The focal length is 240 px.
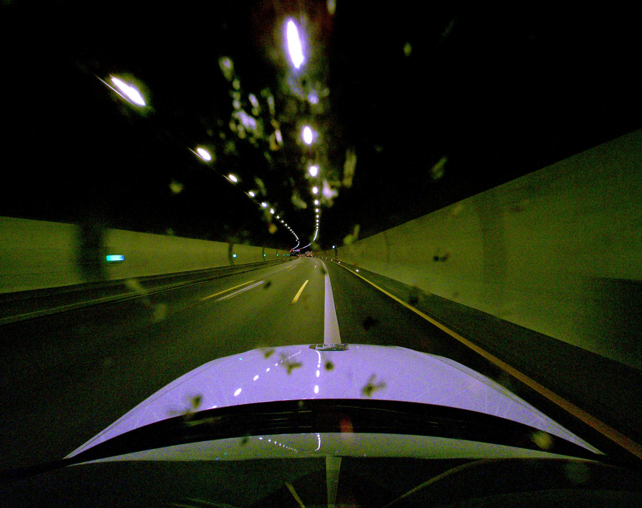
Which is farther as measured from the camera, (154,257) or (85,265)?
(154,257)

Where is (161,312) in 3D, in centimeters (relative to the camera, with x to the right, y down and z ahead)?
(-448, 162, 656)

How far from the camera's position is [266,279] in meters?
14.9

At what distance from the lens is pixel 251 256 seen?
43.0 m

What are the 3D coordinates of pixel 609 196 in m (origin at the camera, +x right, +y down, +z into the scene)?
(4.10, -0.80, 3.47)

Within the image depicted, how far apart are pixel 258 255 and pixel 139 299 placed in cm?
3974

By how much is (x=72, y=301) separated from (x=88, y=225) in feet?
27.5

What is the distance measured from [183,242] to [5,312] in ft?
56.3

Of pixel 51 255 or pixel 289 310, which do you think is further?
pixel 51 255

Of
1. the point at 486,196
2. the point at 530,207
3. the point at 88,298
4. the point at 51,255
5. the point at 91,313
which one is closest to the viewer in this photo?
the point at 530,207

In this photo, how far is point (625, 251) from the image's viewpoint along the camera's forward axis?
3.34 meters

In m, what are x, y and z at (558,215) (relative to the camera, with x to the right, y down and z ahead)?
(4.12, -0.64, 4.25)

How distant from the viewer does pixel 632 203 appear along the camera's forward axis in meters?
3.22

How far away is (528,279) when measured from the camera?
4.94 meters

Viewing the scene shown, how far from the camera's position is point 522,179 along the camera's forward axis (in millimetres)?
4769

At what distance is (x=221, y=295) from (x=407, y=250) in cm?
884

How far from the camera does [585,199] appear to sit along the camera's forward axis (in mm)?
3780

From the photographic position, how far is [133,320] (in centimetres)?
584

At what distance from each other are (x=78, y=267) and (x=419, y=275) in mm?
16766

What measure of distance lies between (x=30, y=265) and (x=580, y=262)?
58.9ft

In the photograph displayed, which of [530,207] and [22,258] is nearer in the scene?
[530,207]

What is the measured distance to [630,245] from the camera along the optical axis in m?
3.28

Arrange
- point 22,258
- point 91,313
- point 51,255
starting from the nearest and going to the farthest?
point 91,313
point 22,258
point 51,255
